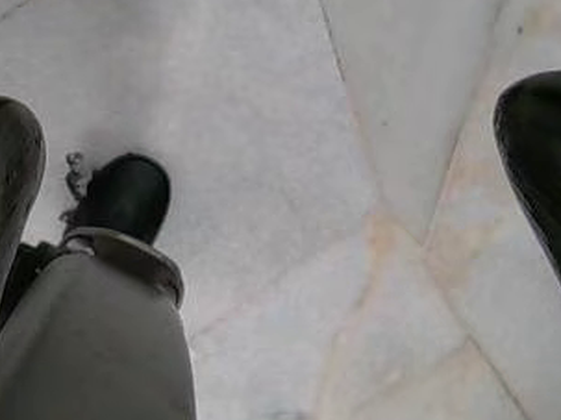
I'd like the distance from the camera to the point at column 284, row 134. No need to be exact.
The range from the camera to the point at column 284, row 134 is 65cm.
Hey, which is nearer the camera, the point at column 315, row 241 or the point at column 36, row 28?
For the point at column 315, row 241 versus the point at column 36, row 28, closer to the camera is the point at column 36, row 28.
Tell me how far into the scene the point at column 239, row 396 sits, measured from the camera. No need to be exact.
Along the camera's viewing axis, the point at column 239, row 396 is 69cm out.
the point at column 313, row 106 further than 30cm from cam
yes
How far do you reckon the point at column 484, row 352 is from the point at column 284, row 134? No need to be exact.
Between the point at column 484, row 352 and the point at column 284, row 134, the distance is 28cm.
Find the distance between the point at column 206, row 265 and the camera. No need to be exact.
The point at column 206, row 265 sits 66cm from the camera.
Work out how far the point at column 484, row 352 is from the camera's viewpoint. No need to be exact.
From the lens, the point at column 484, row 352 is about 73cm away.
